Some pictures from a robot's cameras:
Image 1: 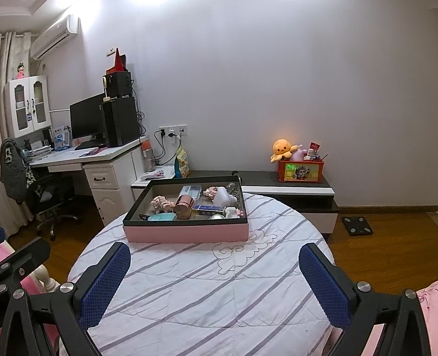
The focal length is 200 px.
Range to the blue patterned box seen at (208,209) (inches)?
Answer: Approx. 18.7 inches.
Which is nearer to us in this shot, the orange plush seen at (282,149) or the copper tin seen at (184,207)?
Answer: The copper tin.
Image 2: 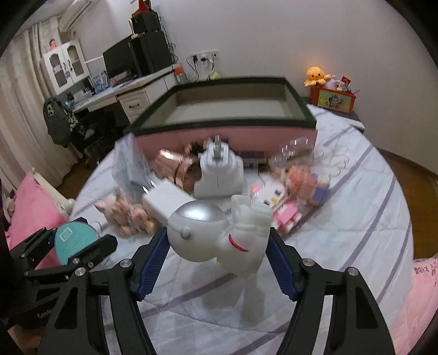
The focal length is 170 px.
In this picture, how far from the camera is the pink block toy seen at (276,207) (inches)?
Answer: Approx. 5.9 inches.
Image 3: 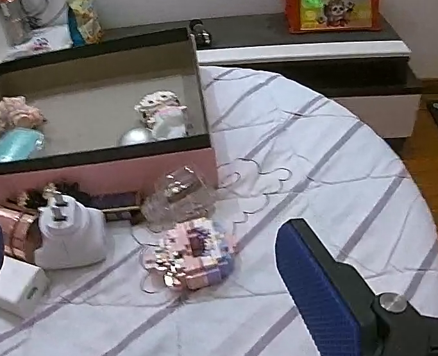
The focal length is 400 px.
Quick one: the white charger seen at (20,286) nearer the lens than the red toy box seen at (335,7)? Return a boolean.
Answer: True
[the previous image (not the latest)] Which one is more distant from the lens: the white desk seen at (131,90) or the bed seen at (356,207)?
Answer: The white desk.
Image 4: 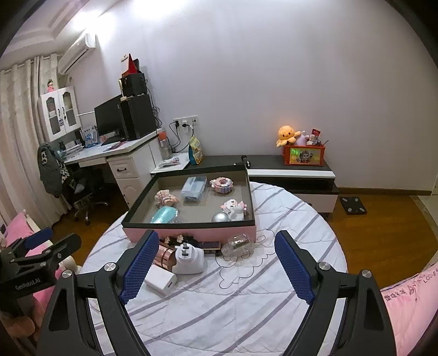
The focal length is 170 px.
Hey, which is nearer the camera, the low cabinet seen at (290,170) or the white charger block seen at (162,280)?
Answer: The white charger block.
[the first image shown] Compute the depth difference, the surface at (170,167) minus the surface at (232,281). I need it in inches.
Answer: Approx. 53.7 inches.
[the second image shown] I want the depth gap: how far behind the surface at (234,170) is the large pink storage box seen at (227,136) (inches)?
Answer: Approx. 1.5 inches.
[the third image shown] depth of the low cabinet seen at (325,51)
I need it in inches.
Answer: Approx. 45.4 inches.
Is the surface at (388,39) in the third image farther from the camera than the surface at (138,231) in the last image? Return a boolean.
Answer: True
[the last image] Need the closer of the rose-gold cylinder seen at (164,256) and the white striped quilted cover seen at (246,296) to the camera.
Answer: The white striped quilted cover.
